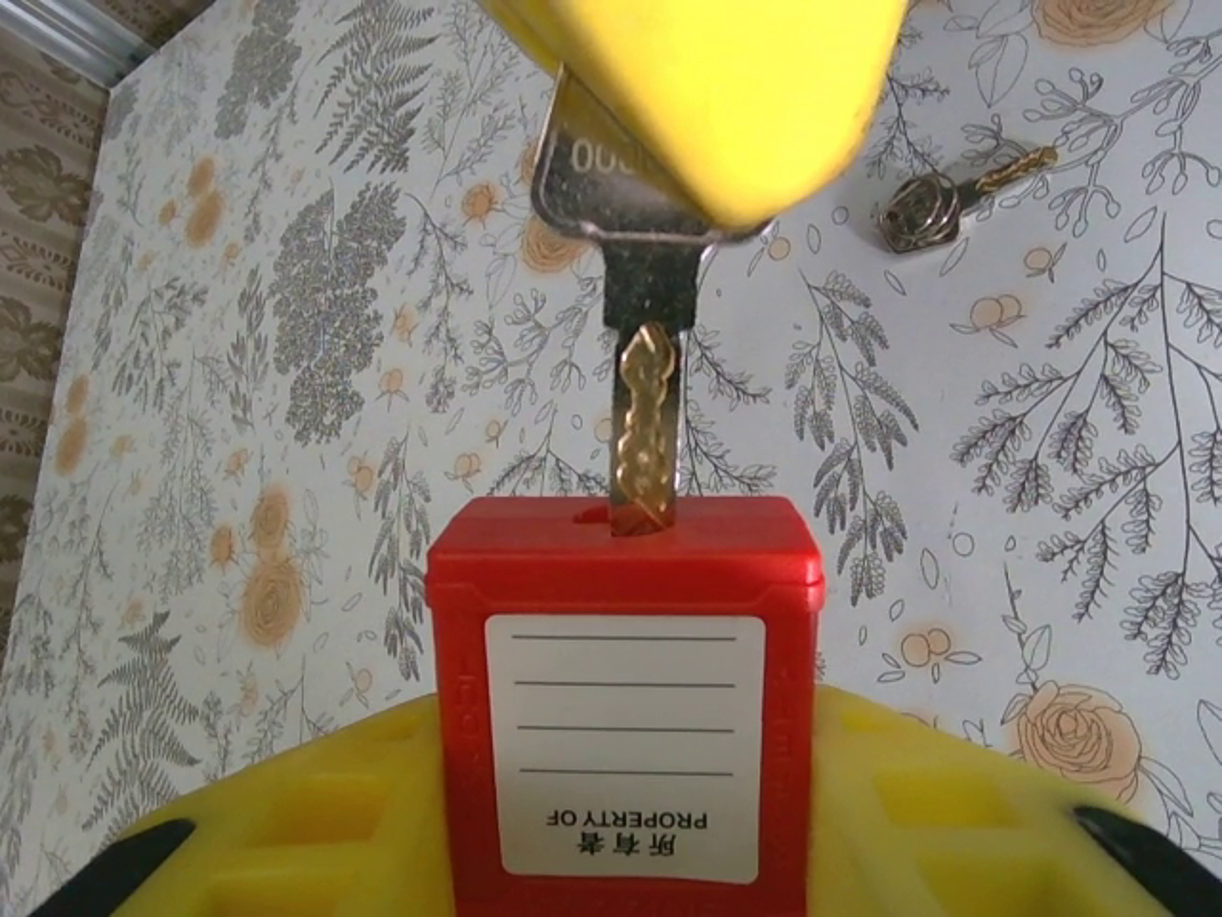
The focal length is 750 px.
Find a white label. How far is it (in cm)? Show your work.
Location: (625, 717)
Endpoints: (493, 745), (760, 751)
Span in the image = √((760 − 493)² + (751 − 745)²) = 267 px
Physical span ≈ 2.6 cm
Distance = focal length × physical span / span in the image = 750 × 2.6 / 267 = 7.3 cm
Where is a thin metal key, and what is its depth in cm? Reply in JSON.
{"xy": [600, 190], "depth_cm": 7.2}
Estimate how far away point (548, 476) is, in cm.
28.7
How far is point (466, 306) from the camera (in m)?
0.34
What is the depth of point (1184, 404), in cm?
18.8
